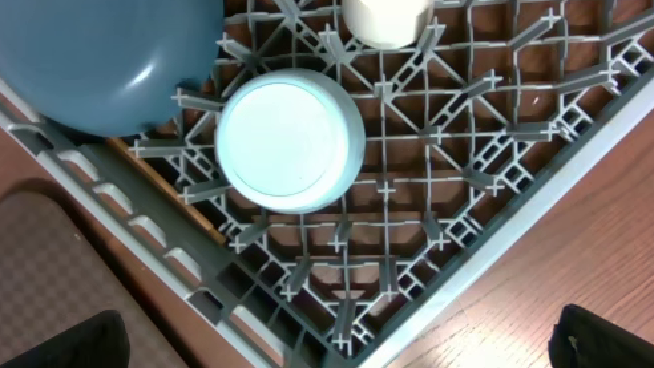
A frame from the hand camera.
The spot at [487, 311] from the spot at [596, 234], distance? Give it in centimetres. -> Around 12.0cm
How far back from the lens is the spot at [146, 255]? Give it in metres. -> Around 0.328m
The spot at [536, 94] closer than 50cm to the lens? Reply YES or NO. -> YES
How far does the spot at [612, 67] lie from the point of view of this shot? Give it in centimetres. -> Around 35.3cm
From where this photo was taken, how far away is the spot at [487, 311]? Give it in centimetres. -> Around 40.2cm
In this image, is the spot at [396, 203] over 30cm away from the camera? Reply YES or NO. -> YES
